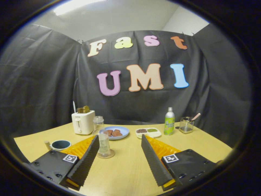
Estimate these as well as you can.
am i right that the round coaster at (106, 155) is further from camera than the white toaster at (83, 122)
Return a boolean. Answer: false
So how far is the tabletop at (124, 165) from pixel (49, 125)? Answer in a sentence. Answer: Between the tabletop at (124, 165) and pixel (49, 125), the distance is 90.4 centimeters.
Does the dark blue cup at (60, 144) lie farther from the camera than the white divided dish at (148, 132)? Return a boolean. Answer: false
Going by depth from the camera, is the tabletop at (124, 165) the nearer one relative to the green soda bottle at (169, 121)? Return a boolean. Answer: true
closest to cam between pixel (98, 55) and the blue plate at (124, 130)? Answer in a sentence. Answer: Between the blue plate at (124, 130) and pixel (98, 55), the nearer to the camera turns out to be the blue plate at (124, 130).
